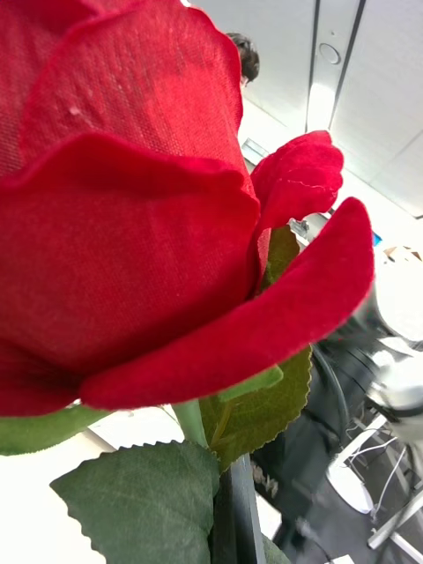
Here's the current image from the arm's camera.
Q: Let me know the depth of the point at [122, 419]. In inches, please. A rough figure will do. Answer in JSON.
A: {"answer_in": 24}
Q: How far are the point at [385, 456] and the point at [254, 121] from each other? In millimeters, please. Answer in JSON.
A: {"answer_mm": 4079}
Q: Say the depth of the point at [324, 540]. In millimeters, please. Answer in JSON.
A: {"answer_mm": 1955}
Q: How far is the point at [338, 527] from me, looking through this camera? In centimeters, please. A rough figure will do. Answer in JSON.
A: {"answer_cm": 215}
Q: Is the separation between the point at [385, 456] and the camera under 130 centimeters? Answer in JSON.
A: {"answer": false}
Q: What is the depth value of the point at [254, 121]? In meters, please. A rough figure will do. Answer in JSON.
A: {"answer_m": 4.52}
